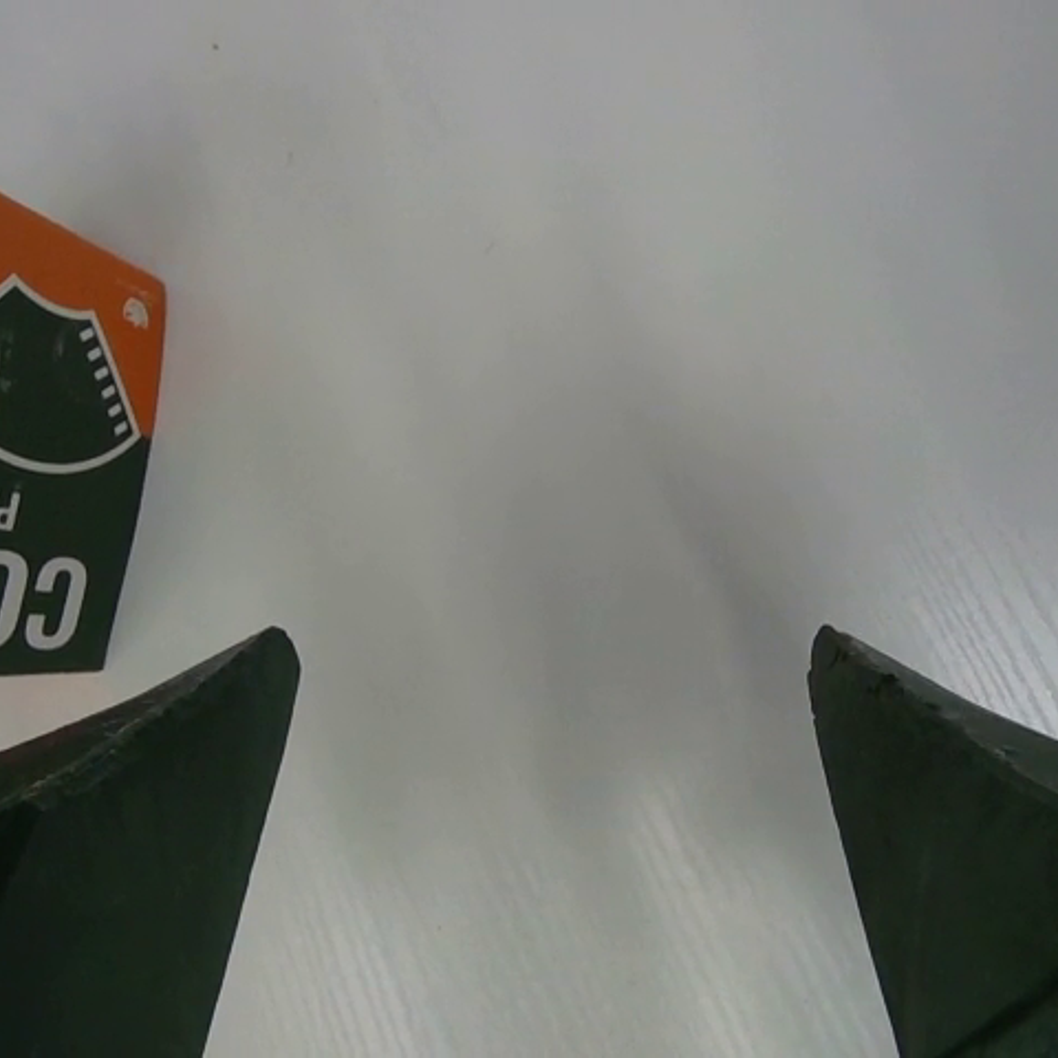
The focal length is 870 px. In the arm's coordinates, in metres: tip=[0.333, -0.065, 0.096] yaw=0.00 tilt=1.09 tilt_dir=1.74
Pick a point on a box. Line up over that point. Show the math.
Box: pixel (14, 331)
Where the gripper would land: (649, 670)
Offset right in the picture: about -0.158 m
Offset up in the picture: about 0.087 m
Picture right, in the arm's axes = (cos(yaw), sin(yaw)) = (cos(0.00), sin(0.00)) = (1.000, 0.000)
Picture up, in the arm's axes = (-sin(yaw), cos(yaw)) = (0.000, 1.000)
Move = offset right * picture right + offset up * picture up = -0.158 * (1.000, 0.000) + 0.087 * (0.000, 1.000) = (-0.158, 0.087) m
Target = tip + move = (0.333, -0.065) + (-0.158, 0.087) = (0.175, 0.022) m
Distance to move = sqrt((-0.158)^2 + 0.087^2) = 0.180 m
Lined up before the move (within 0.02 m)? 0.180 >= 0.02, so no
